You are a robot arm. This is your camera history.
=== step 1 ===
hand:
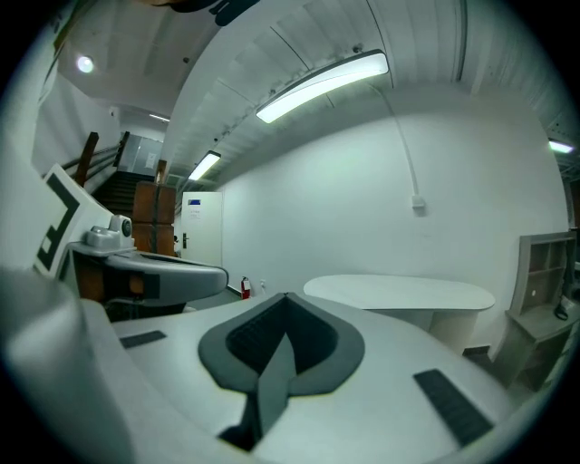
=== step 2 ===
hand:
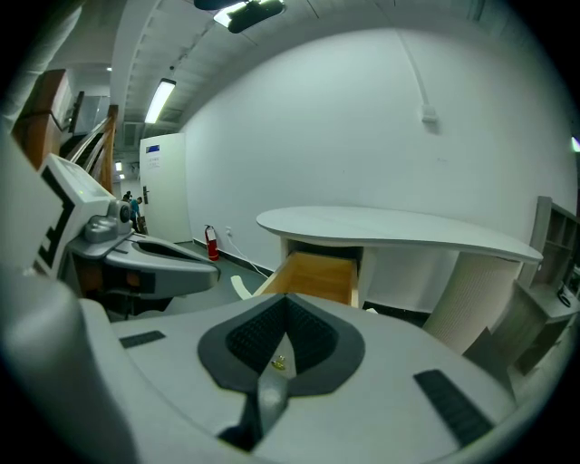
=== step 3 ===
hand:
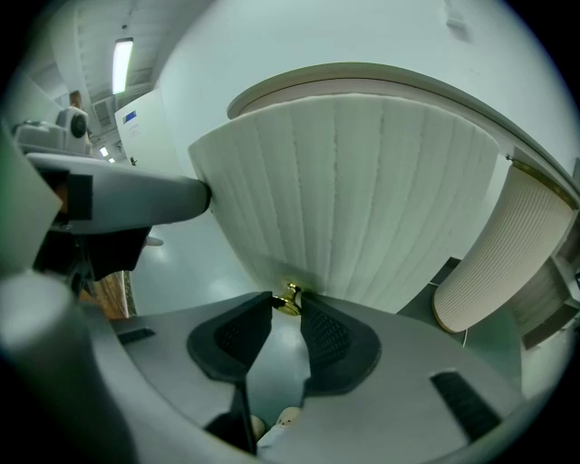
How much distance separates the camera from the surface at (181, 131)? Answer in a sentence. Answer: Its depth is about 1.29 meters.
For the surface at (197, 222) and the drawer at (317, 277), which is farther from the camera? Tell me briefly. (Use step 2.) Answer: The surface at (197, 222), by depth.
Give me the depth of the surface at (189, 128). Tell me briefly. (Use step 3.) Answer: Roughly 1.16 meters from the viewpoint.
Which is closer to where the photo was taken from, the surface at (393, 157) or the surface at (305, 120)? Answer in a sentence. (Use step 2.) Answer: The surface at (393, 157) is closest.
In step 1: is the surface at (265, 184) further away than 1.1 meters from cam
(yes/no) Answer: Yes.
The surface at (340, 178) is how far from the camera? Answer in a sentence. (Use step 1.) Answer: It's roughly 1.21 meters from the lens.
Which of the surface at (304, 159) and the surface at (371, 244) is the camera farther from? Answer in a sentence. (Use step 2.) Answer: The surface at (304, 159) lies farther out.
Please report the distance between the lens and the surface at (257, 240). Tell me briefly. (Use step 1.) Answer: 1.94 meters or so.
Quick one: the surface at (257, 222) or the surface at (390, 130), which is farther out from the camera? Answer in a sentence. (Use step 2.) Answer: The farther one is the surface at (390, 130).
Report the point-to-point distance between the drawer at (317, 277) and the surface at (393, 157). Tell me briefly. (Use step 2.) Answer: About 0.75 meters, straight-line.
